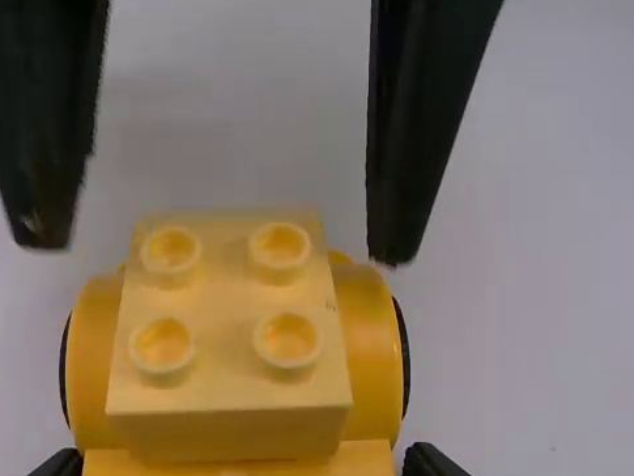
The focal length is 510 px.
### Find the true width of the pale yellow block.
a: 3.3cm b: 7.0cm
a

